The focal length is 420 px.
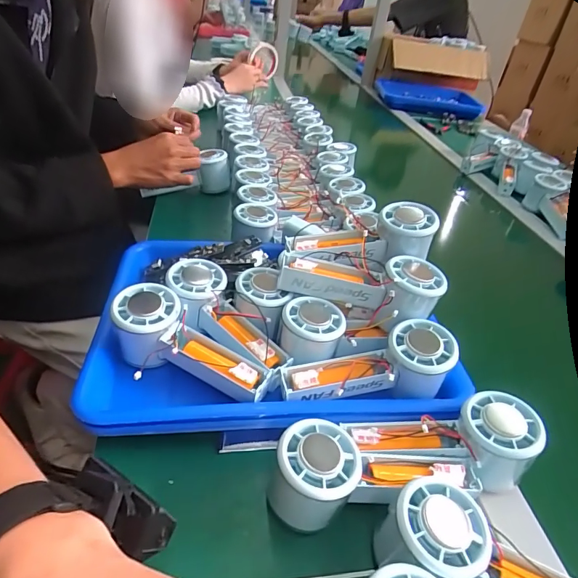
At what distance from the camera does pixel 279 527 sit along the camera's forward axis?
30.2 cm

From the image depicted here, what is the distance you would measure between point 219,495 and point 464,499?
17.4 centimetres

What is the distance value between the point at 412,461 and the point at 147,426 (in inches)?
8.05

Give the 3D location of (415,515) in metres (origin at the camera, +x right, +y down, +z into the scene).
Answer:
(0.079, 0.141, 0.260)

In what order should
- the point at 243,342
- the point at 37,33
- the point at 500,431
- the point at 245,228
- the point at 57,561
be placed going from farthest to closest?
the point at 37,33
the point at 245,228
the point at 243,342
the point at 500,431
the point at 57,561

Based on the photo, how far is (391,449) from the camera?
0.321 m

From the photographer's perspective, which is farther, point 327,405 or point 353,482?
point 327,405

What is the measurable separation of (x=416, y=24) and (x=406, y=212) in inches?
61.81

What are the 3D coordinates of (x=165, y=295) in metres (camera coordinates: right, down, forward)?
(-0.112, 0.006, 0.378)

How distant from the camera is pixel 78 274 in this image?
23.78 inches

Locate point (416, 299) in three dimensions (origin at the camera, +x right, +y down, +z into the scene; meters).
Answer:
(0.115, 0.009, 0.376)

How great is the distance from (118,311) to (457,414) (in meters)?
0.298

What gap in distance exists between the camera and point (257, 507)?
12.27 inches

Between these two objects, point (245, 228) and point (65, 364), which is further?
point (65, 364)

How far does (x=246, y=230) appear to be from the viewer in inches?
21.09

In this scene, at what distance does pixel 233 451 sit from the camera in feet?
1.126

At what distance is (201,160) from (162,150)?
0.074 metres

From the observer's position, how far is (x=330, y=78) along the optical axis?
7.388ft

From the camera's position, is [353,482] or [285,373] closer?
[353,482]

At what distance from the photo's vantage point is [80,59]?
2.432ft

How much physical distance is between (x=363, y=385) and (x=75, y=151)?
0.518 meters

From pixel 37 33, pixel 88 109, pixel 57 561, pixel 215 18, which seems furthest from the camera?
pixel 215 18

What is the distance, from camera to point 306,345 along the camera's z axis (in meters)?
0.378
